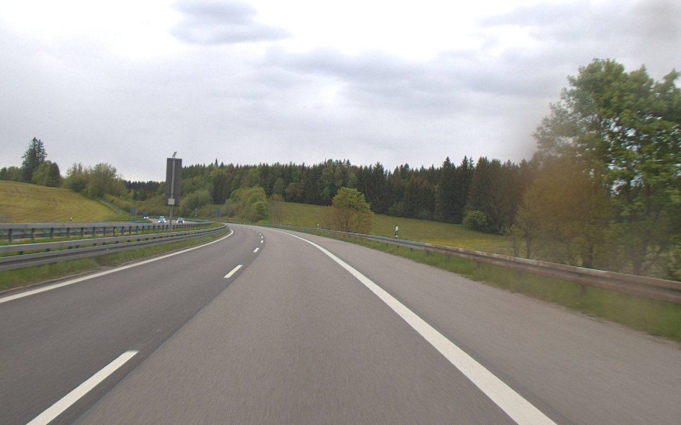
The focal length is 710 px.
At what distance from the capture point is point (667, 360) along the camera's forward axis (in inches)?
318

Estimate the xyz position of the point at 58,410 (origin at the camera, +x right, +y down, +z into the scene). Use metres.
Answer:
(-2.32, 1.55, 5.74)

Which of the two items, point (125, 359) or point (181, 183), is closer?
point (125, 359)

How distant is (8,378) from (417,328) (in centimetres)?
561

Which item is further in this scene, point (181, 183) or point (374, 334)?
point (181, 183)

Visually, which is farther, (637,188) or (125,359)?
(637,188)

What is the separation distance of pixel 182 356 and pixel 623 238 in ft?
63.4

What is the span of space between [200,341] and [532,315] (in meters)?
5.78

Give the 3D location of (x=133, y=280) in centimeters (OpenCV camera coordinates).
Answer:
(-553, 174, 1871)

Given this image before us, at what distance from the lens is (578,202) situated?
2868 cm

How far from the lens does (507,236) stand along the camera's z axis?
34.6m

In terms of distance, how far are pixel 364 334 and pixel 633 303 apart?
208 inches

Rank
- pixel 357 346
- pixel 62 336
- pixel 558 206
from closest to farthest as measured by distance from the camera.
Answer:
pixel 357 346 → pixel 62 336 → pixel 558 206

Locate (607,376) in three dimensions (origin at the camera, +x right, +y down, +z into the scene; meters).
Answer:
(2.70, 1.58, 7.20)

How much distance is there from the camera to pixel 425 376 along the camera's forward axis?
702 cm

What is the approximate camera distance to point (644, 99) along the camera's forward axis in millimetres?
24080

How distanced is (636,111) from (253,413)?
67.9 ft

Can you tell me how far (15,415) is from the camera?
212 inches

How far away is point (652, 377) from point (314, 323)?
5.03 meters

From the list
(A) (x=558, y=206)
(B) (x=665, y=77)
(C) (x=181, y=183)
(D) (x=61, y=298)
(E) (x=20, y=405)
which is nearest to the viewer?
(E) (x=20, y=405)

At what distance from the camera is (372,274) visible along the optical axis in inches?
842

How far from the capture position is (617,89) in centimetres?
2385

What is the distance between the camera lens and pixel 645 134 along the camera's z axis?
2401 centimetres
